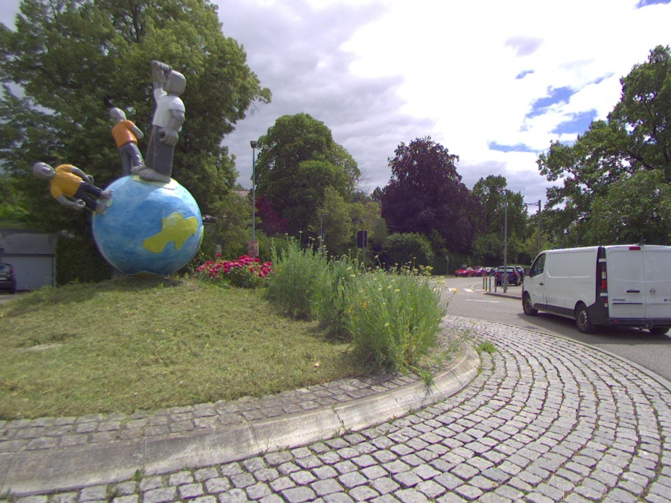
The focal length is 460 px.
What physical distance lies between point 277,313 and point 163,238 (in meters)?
2.33

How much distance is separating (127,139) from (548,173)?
3642 centimetres

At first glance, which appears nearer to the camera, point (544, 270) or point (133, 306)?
point (133, 306)

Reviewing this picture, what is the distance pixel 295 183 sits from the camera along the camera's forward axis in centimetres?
4322

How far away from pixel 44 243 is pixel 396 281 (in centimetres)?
2759

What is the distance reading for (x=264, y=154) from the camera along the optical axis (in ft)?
149

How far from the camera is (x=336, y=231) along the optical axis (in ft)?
120

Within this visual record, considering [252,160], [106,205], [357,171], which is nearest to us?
[106,205]

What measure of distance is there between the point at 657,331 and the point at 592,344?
116 inches

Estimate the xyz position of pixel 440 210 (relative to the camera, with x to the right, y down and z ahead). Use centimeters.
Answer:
(1647, -621, 7055)

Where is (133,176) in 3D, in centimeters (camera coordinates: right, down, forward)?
(-342, -124, 797)

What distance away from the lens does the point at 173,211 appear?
26.1ft

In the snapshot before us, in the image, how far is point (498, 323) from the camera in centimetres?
1088

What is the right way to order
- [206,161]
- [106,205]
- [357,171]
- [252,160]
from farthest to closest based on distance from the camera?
1. [357,171]
2. [252,160]
3. [206,161]
4. [106,205]

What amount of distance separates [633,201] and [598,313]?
17.3 m

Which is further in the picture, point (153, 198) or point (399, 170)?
point (399, 170)

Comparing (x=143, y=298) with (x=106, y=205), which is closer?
(x=143, y=298)

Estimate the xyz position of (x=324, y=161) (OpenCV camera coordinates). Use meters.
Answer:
(-0.98, -8.14, 43.16)

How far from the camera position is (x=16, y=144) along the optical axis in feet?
78.8

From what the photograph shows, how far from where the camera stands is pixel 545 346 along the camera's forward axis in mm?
7775

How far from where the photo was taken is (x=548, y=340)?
27.9ft

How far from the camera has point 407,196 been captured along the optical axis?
7354cm

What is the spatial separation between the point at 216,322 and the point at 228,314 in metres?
0.48
